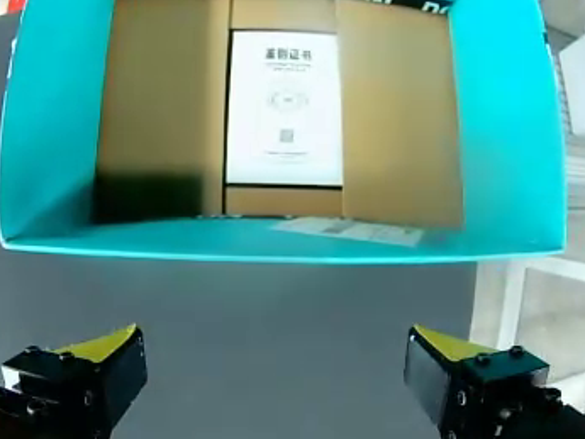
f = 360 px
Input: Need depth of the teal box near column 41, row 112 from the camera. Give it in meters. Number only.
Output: 0.223
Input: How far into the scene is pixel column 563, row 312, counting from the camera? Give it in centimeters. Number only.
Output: 113.1
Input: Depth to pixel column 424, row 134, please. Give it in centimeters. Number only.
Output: 35.2
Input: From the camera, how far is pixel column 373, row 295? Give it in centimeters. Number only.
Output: 35.8
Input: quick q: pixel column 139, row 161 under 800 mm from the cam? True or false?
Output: true
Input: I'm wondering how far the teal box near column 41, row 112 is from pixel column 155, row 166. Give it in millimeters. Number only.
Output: 133
